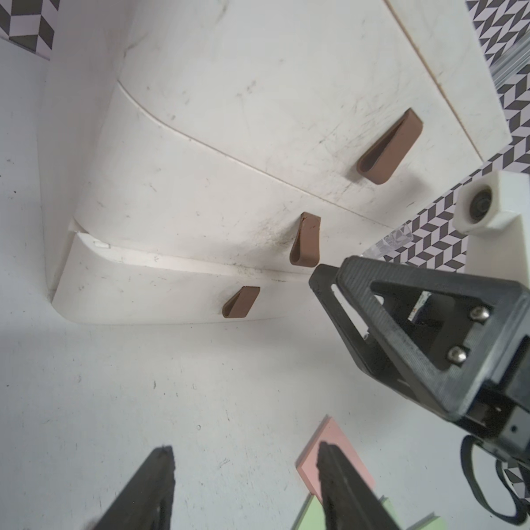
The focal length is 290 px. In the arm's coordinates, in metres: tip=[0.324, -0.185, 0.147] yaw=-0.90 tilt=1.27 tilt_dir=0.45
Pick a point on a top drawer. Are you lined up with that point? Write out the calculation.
Top drawer: pixel (286, 81)
Going straight down, the gripper lands at: (106, 504)
Gap right in the image ≈ -0.022 m, after correcting for the viewing angle (in raw pixels, the point is right of the landing spot)
Gap up in the image ≈ 0.108 m
Image right, in the arm's axes = (cos(yaw), sin(yaw)) = (cos(-0.90), sin(-0.90)) = (0.622, -0.783)
Image up, in the arm's axes = (-sin(yaw), cos(yaw)) = (0.783, 0.622)
Move = gap right * image right + gap up * image up = -0.022 * (0.622, -0.783) + 0.108 * (0.783, 0.622) = (0.071, 0.084) m
Goal = tip + move = (0.324, -0.185) + (0.071, 0.084) = (0.395, -0.101) m
Distance to move = sqrt(0.071^2 + 0.084^2) = 0.110 m
Lined up (within 0.02 m)? 0.110 >= 0.02, so no
